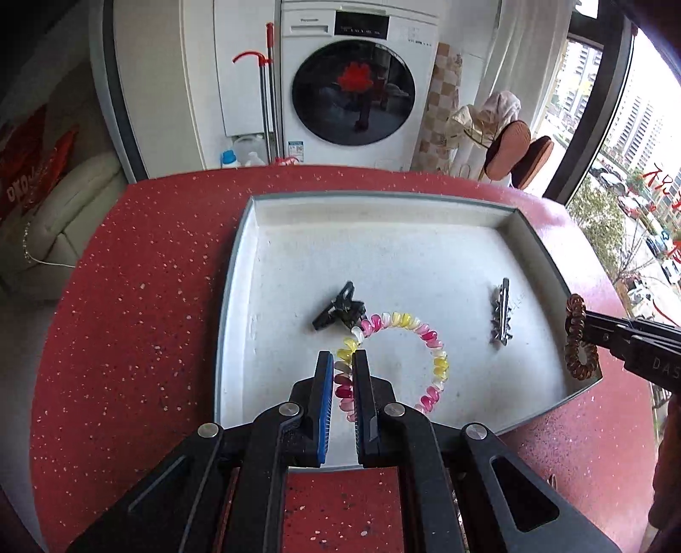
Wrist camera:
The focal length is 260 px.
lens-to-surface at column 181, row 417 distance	14 centimetres
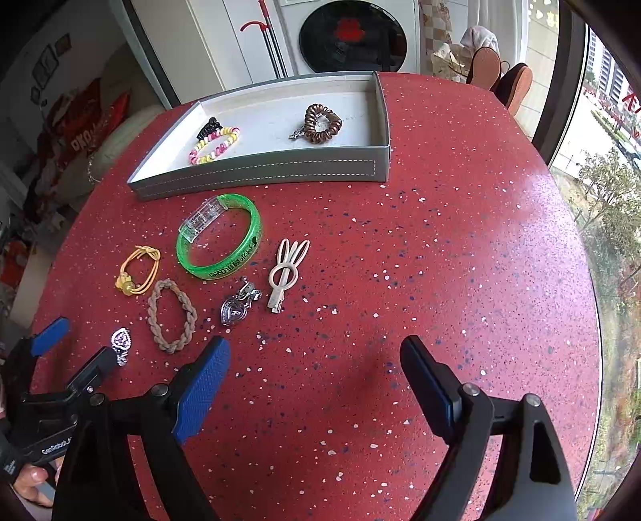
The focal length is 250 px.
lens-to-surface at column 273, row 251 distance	18 centimetres
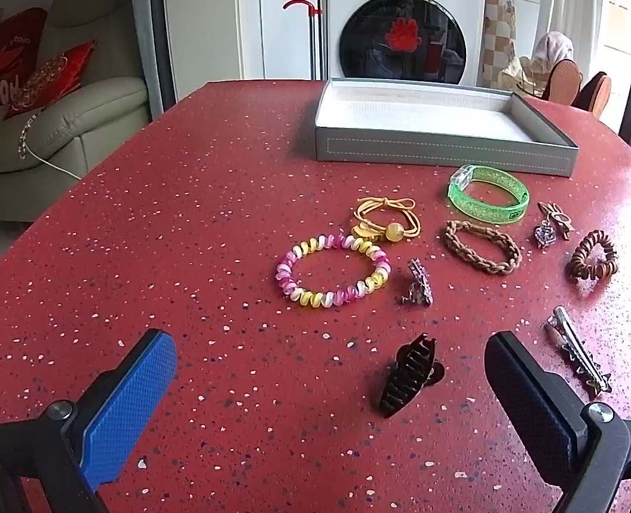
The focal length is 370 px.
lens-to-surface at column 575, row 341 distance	17 centimetres
